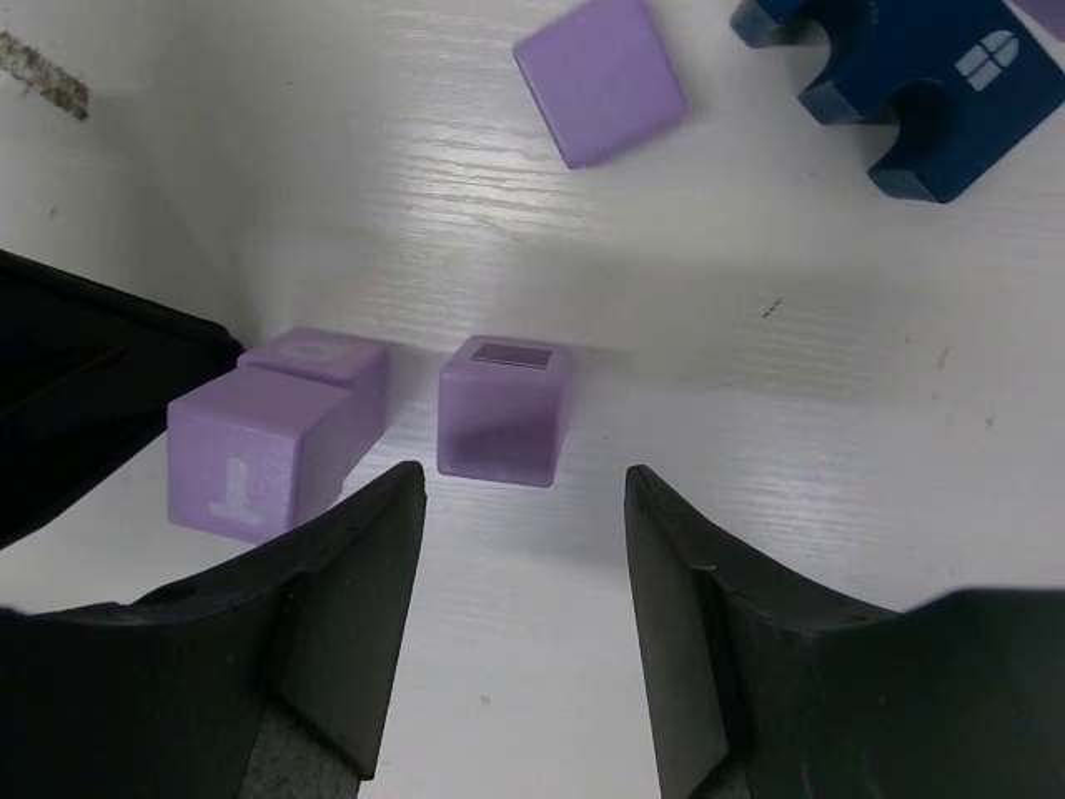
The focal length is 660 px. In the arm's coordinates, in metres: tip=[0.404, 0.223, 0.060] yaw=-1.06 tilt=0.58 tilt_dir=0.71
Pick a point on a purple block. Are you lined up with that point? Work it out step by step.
Purple block: at (596, 70)
Where the gripper would land: (528, 461)
Offset right in the image ≈ 0.014 m
Offset up in the image ≈ 0.090 m
Image right, in the arm's axes = (cos(yaw), sin(yaw)) = (cos(-1.06), sin(-1.06)) = (0.489, -0.872)
Image up, in the arm's axes = (-sin(yaw), cos(yaw)) = (0.872, 0.489)
Move = offset right * image right + offset up * image up = 0.014 * (0.489, -0.872) + 0.090 * (0.872, 0.489) = (0.085, 0.032) m
New position = tip + move = (0.404, 0.223) + (0.085, 0.032) = (0.489, 0.255) m
Distance to move = sqrt(0.085^2 + 0.032^2) = 0.091 m
Lined up (within 0.02 m)? 0.091 >= 0.02, so no
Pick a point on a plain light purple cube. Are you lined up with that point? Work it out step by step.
Plain light purple cube: at (335, 358)
Where the gripper would land: (528, 461)
Offset right in the image ≈ -0.052 m
Offset up in the image ≈ 0.022 m
Image right, in the arm's axes = (cos(yaw), sin(yaw)) = (cos(-1.06), sin(-1.06)) = (0.489, -0.872)
Image up, in the arm's axes = (-sin(yaw), cos(yaw)) = (0.872, 0.489)
Move = offset right * image right + offset up * image up = -0.052 * (0.489, -0.872) + 0.022 * (0.872, 0.489) = (-0.006, 0.056) m
New position = tip + move = (0.404, 0.223) + (-0.006, 0.056) = (0.398, 0.279) m
Distance to move = sqrt((-0.006)^2 + 0.056^2) = 0.056 m
Lined up (within 0.02 m)? 0.056 >= 0.02, so no
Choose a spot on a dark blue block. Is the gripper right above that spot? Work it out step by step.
Dark blue block: at (970, 84)
Where the gripper would land: (528, 461)
Offset right in the image ≈ 0.086 m
Offset up in the image ≈ 0.082 m
Image right, in the arm's axes = (cos(yaw), sin(yaw)) = (cos(-1.06), sin(-1.06)) = (0.489, -0.872)
Image up, in the arm's axes = (-sin(yaw), cos(yaw)) = (0.872, 0.489)
Move = offset right * image right + offset up * image up = 0.086 * (0.489, -0.872) + 0.082 * (0.872, 0.489) = (0.114, -0.035) m
New position = tip + move = (0.404, 0.223) + (0.114, -0.035) = (0.518, 0.188) m
Distance to move = sqrt(0.114^2 + (-0.035)^2) = 0.119 m
Lined up (within 0.02 m)? 0.119 >= 0.02, so no
